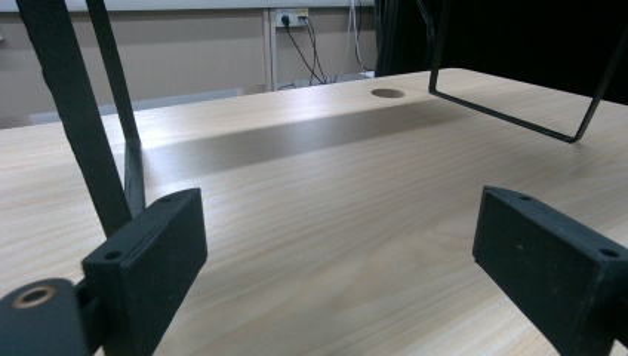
The wooden table at (333, 245) is how far from the camera? [centimetres] Tell me briefly. Somewhere near 21.6 centimeters.
How far back from the lens is the spot at pixel (165, 37)? [centimetres] Tell me briefly. Around 114.6 centimeters.
Which of the spot at pixel (424, 273) and the spot at pixel (526, 165) is at the front, depth-wise? Tell me briefly. That would be the spot at pixel (424, 273).
Tell me how far into the scene the spot at pixel (578, 208) sits, measured from the camera. [centimetres] Tell me briefly. Somewhere near 26.2 centimeters.
Is the spot at pixel (385, 183) farther from the camera than the spot at pixel (313, 30), or is it the other way around? Tell me briefly. The spot at pixel (313, 30), it's more distant.
